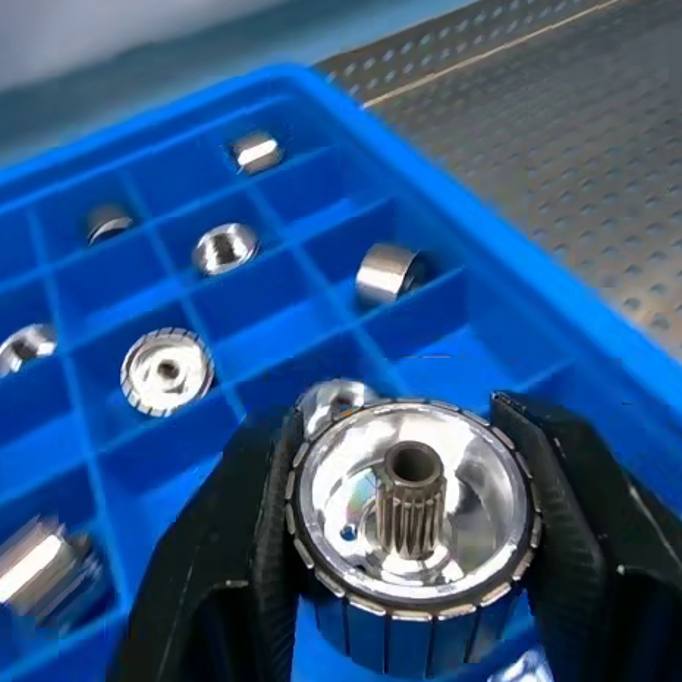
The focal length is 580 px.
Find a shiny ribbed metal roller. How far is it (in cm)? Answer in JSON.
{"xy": [414, 509], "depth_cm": 7.3}
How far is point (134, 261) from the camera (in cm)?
26.7
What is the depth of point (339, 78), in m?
0.392
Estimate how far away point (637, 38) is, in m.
0.411
